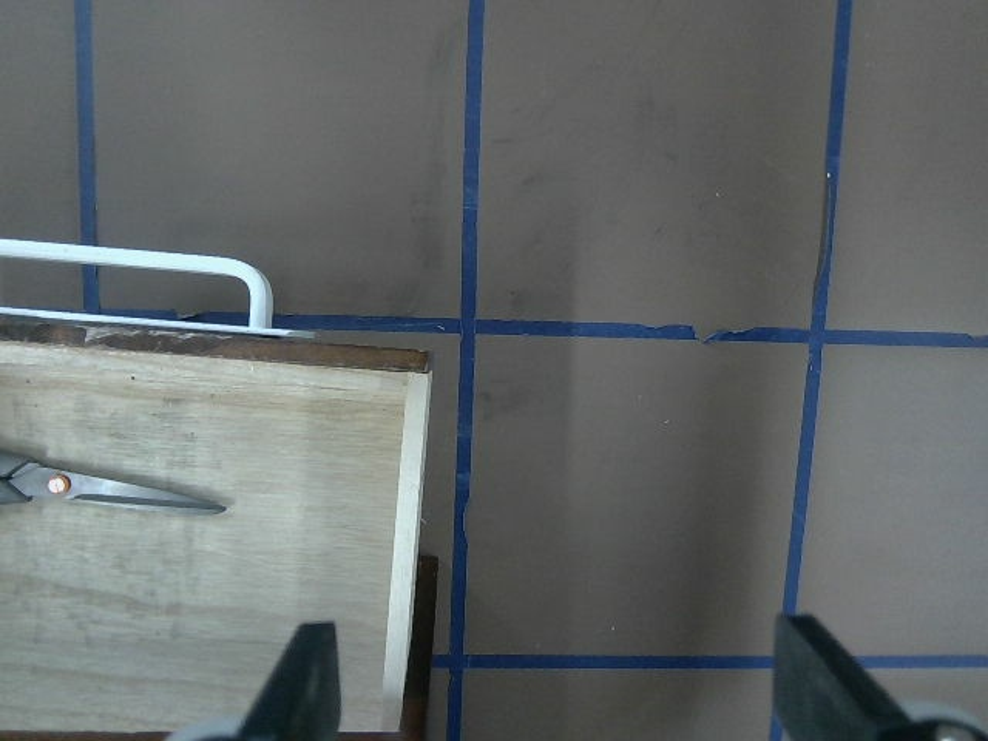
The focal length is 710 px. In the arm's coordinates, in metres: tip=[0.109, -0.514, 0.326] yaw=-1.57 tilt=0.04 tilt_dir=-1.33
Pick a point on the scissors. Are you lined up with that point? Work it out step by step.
Scissors: at (28, 479)
Where the gripper would land: (499, 416)
Error right in the picture ≈ -0.233 m
Error up in the picture ≈ -0.007 m
Picture right, in the arm's axes = (cos(yaw), sin(yaw)) = (cos(-1.57), sin(-1.57)) = (0.001, -1.000)
Picture up, in the arm's axes = (-sin(yaw), cos(yaw)) = (1.000, 0.001)
Move = error right × picture right + error up × picture up = -0.233 × (0.001, -1.000) + (-0.007) × (1.000, 0.001) = (-0.007, 0.233) m
New position = tip + move = (0.109, -0.514) + (-0.007, 0.233) = (0.102, -0.281) m
Distance to move = √((-0.007)² + 0.233²) = 0.233 m
Lined up (within 0.02 m)? 0.233 ≥ 0.02, so no
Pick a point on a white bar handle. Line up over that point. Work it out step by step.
White bar handle: at (11, 247)
Where the gripper would land: (499, 416)
Error right in the picture ≈ -0.220 m
Error up in the picture ≈ 0.102 m
Picture right, in the arm's axes = (cos(yaw), sin(yaw)) = (cos(-1.57), sin(-1.57)) = (0.001, -1.000)
Picture up, in the arm's axes = (-sin(yaw), cos(yaw)) = (1.000, 0.001)
Move = error right × picture right + error up × picture up = -0.220 × (0.001, -1.000) + 0.102 × (1.000, 0.001) = (0.102, 0.220) m
New position = tip + move = (0.109, -0.514) + (0.102, 0.220) = (0.211, -0.294) m
Distance to move = √(0.102² + 0.220²) = 0.242 m
Lined up before moving (within 0.02 m)? 0.242 ≥ 0.02, so no
